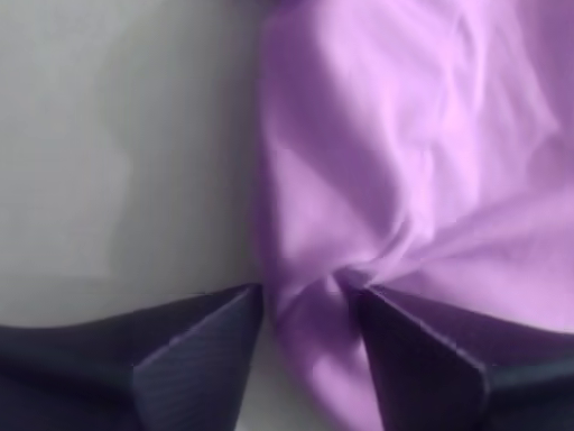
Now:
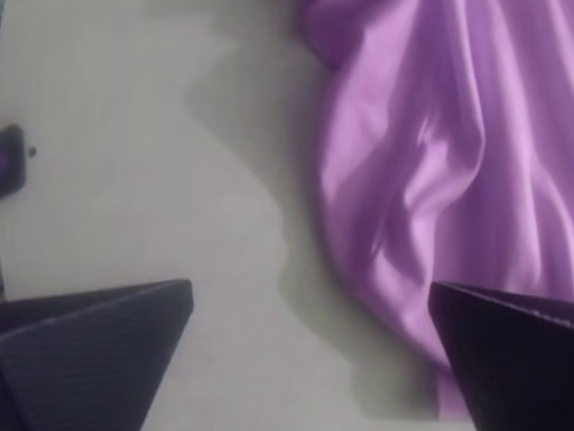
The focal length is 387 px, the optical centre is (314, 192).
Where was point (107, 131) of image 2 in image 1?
out of view
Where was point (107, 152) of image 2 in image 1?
out of view
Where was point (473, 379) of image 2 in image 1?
on the gripper
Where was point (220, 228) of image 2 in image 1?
[99, 205]
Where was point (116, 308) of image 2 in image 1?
on the gripper
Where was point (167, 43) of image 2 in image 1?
out of view
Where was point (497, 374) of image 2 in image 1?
on the gripper
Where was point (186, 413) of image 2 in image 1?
out of view
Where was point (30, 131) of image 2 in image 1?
out of view
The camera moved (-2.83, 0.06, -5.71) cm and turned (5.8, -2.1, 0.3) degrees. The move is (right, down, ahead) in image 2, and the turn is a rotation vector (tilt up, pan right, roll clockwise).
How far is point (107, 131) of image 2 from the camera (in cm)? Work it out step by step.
In image 1: out of view, so can't triangulate
Depth ~ 19.8 cm
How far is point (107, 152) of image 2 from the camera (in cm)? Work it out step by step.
In image 1: out of view, so can't triangulate
Depth ~ 19.6 cm
